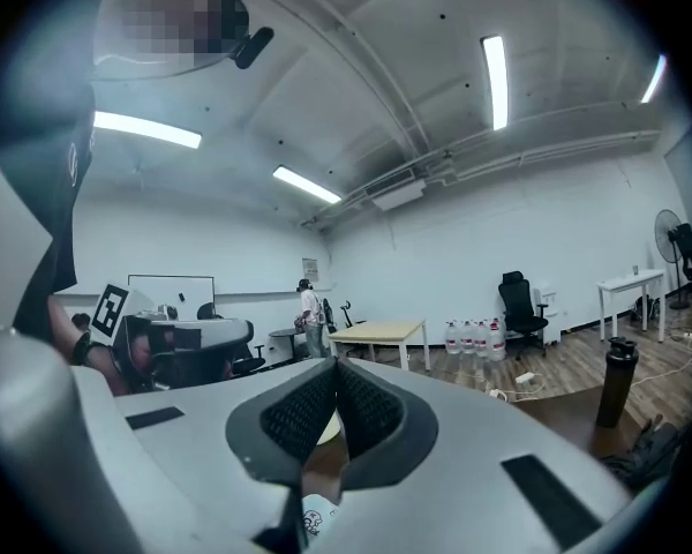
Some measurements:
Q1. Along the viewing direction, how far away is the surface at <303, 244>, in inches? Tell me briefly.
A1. From the viewpoint of this photo, the surface at <303, 244> is 158.1 in away.

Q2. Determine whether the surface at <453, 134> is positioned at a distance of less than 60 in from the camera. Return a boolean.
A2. false

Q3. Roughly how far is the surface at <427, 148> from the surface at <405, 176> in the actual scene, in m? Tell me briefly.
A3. Measured in 3D, the distance from the surface at <427, 148> to the surface at <405, 176> is 0.794 m.

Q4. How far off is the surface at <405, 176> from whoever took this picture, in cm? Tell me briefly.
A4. The estimated depth of the surface at <405, 176> from the camera is 256.9 cm.

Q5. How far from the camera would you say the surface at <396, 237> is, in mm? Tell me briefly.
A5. From where the picture was taken, the surface at <396, 237> is about 3478 mm away.

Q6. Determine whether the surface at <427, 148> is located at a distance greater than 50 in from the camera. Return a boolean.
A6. true

